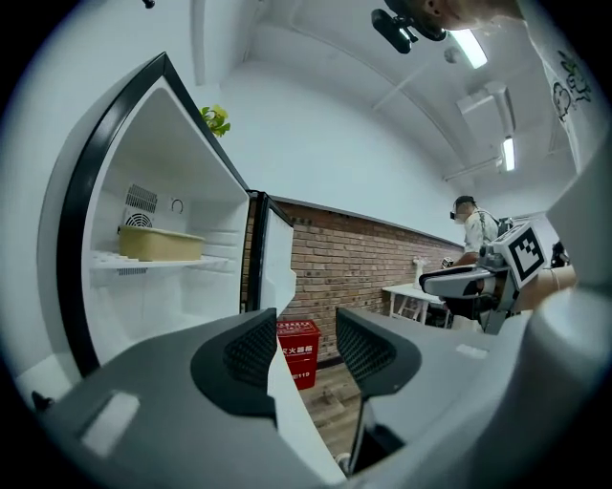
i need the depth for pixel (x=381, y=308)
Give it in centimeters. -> 137.5 cm
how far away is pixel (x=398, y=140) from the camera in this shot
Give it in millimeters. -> 1561 mm
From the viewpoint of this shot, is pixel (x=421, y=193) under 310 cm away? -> Yep
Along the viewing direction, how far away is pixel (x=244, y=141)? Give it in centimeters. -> 82.6 cm
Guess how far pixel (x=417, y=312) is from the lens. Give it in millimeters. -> 1013 mm
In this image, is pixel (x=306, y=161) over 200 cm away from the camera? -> Nope
